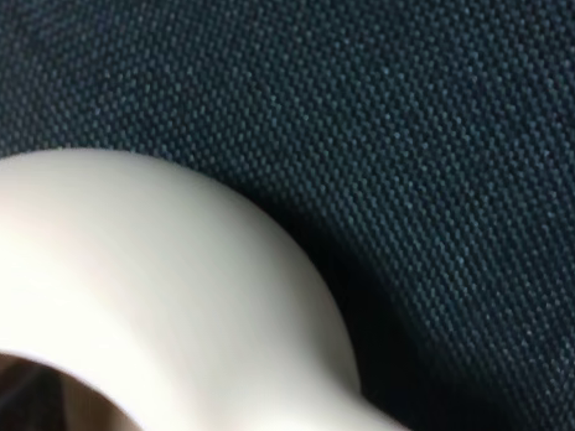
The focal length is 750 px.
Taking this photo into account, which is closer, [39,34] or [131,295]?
[131,295]

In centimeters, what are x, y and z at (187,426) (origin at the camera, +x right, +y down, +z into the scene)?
(-1.2, 2.6, 9.5)

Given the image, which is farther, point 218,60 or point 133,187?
point 218,60

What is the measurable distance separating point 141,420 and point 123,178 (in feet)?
0.115

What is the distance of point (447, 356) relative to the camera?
0.147 m

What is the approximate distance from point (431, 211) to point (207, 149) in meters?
0.044

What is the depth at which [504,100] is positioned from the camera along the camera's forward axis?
0.439 ft

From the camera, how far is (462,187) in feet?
0.455

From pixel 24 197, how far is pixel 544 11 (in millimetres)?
90

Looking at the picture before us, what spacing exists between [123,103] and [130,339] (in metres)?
0.065

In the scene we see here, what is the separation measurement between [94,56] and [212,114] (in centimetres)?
2.5

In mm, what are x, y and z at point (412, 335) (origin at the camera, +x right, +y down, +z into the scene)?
(24, 23, 147)

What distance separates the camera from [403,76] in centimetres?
13.6

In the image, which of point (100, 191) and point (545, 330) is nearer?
point (100, 191)

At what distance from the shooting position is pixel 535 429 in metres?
0.147

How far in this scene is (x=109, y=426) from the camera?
14.4 centimetres

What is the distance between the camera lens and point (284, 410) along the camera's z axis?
9.7cm

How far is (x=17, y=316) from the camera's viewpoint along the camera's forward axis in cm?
9.7

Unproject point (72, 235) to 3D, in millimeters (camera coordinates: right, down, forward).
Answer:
(-28, 3, 101)

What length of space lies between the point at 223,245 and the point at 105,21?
60 millimetres

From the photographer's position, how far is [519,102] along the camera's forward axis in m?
0.133
